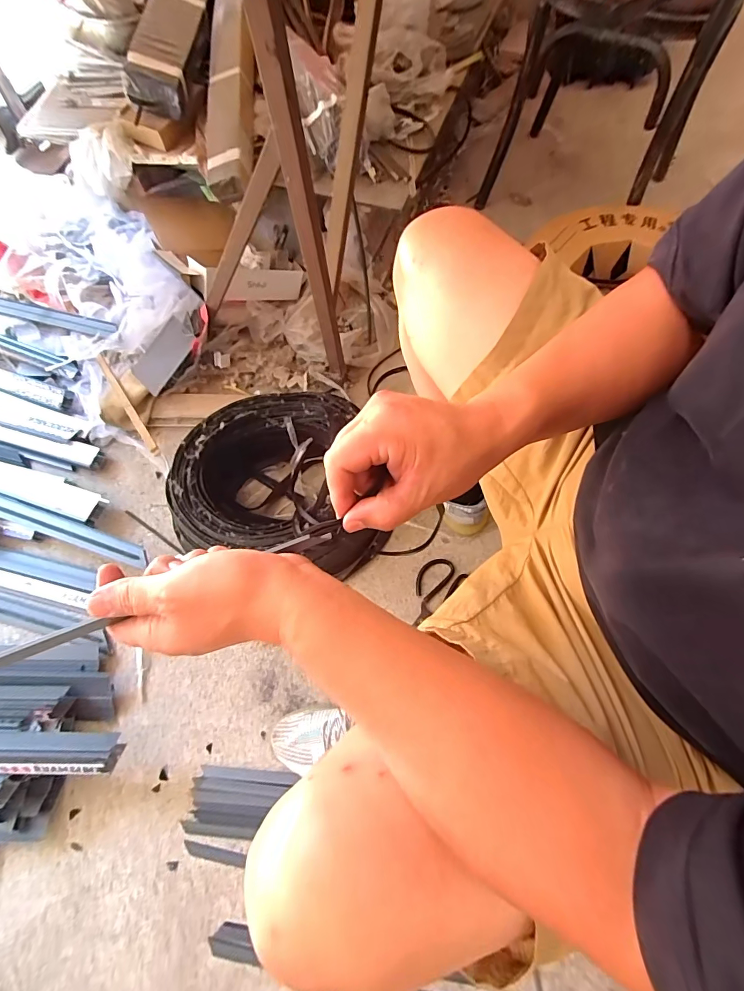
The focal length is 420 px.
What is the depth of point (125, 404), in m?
0.927
